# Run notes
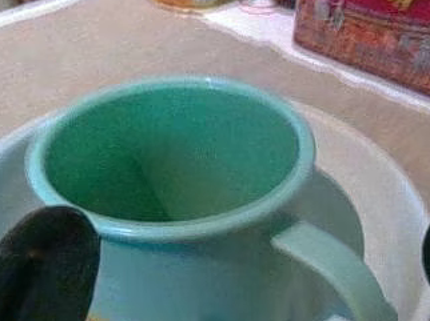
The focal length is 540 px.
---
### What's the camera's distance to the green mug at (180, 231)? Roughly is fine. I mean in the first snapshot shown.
127 millimeters

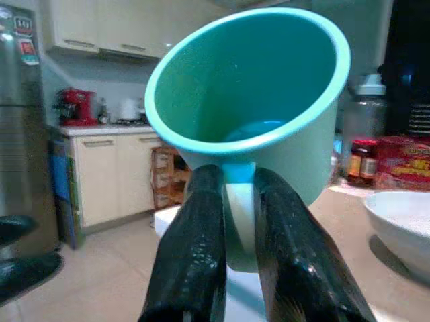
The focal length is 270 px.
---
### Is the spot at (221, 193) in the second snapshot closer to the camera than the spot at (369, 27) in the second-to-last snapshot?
yes

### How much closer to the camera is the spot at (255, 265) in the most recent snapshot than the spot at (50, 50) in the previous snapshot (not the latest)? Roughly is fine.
310 millimeters

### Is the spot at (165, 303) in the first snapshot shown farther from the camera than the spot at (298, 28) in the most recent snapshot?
yes

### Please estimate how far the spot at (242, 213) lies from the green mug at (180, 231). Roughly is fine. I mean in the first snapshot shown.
16 millimeters

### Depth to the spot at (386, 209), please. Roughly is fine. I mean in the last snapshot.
325 millimeters

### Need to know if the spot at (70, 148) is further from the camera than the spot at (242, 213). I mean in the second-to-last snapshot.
yes

